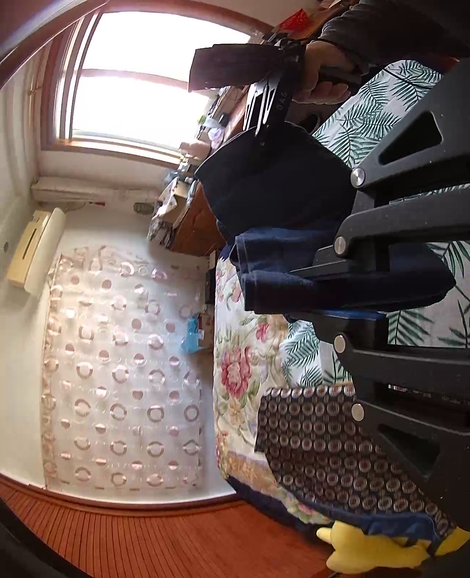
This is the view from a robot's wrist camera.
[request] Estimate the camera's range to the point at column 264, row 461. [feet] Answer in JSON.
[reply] {"value_ft": 2.3}
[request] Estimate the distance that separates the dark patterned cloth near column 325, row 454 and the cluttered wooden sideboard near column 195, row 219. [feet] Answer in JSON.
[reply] {"value_ft": 6.2}
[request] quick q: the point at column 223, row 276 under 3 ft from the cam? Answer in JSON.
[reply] {"value": false}
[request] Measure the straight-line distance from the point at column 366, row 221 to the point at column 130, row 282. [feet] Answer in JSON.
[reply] {"value_ft": 6.8}
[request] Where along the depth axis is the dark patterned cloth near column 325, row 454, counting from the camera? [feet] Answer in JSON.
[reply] {"value_ft": 0.6}
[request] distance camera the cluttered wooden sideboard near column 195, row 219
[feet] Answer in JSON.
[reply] {"value_ft": 6.0}
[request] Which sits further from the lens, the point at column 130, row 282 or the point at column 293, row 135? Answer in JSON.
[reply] {"value": "point at column 130, row 282"}
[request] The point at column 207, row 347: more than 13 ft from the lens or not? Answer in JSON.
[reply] {"value": false}
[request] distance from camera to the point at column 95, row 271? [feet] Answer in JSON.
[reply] {"value_ft": 5.6}
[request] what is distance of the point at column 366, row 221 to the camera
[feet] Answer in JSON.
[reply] {"value_ft": 0.2}
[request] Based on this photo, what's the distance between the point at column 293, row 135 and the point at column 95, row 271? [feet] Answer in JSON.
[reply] {"value_ft": 6.7}
